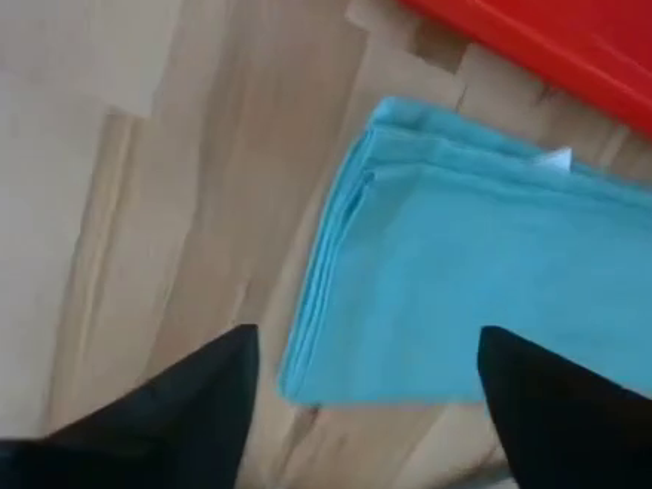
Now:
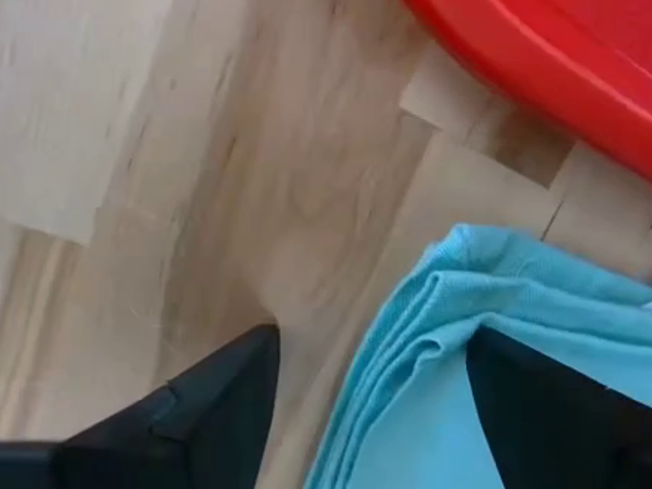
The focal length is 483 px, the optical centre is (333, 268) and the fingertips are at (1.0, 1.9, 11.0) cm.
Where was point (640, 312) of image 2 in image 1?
[528, 163]
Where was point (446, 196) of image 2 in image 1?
[384, 77]
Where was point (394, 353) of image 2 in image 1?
[357, 184]
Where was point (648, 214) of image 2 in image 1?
[532, 95]
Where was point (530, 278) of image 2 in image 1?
[443, 135]
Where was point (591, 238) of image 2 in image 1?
[493, 112]
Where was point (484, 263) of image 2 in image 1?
[407, 123]
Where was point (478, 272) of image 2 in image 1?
[402, 128]
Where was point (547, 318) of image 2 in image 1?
[457, 165]
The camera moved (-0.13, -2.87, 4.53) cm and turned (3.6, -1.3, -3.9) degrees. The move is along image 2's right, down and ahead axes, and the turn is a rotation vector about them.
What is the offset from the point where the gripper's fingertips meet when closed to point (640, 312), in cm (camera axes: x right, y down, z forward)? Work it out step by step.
Match in image 1: (528, 163)
Lens distortion: small
With the camera's turn undone = (528, 163) rotated by (-3.6, 1.3, 3.9) degrees = (544, 207)
Shift in y = 207 − 312 = -105 px
Pixels from centre = 207 − 268 = -61 px
Depth = (focal length × move down − pixels from centre × move ahead) ÷ shift = (483 × (-2.87) − (-61) × 4.53) ÷ (-105) = (-1386.21 − (-276.33)) ÷ (-105) = -1109.88 ÷ (-105) = 10.6 cm
Right of the camera = (x − centre x) × depth ÷ focal length = (640 − 333) × 10.6 ÷ 483 = 6.7 cm
Down from the camera = (y − centre y) × depth ÷ focal length = (312 − 268) × 10.6 ÷ 483 = 1.0 cm
From the fingertips = (right, down, depth) − fingertips = (6.7, 1.0, 10.6) − (1.0, 1.9, 11.0) = (5.7, -0.9, -0.4) cm
Between the fingers? no
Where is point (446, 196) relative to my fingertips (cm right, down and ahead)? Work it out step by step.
Match in image 1: (384, 77)
Lens distortion: small
With the camera's turn undone = (384, 77) rotated by (-3.6, 1.3, 3.9) degrees = (405, 115)
Shift in y = 115 − 196 = -81 px
Pixels from centre = 115 − 268 = -153 px
Depth = (focal length × move down − pixels from centre × move ahead) ÷ shift = (483 × (-2.87) − (-153) × 4.53) ÷ (-81) = (-1386.21 − (-693.09)) ÷ (-81) = -693.12 ÷ (-81) = 8.6 cm
Right of the camera = (x − centre x) × depth ÷ focal length = (446 − 333) × 8.6 ÷ 483 = 2.0 cm
Down from the camera = (y − centre y) × depth ÷ focal length = (196 − 268) × 8.6 ÷ 483 = -1.3 cm
From the fingertips = (right, down, depth) − fingertips = (2.0, -1.3, 8.6) − (1.0, 1.9, 11.0) = (1.0, -3.2, -2.4) cm
Between the fingers? no
